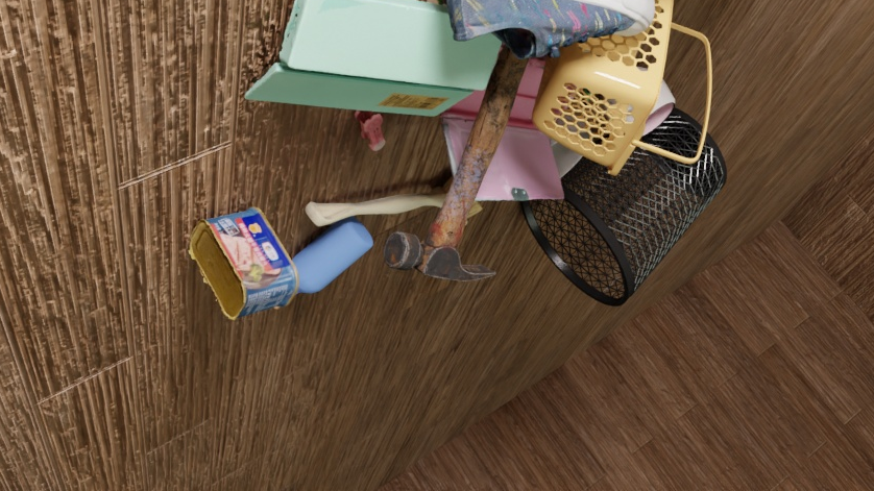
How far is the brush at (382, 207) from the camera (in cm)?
108.7
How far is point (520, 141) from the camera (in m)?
0.97
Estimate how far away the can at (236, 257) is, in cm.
88.3
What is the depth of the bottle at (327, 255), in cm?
106.6
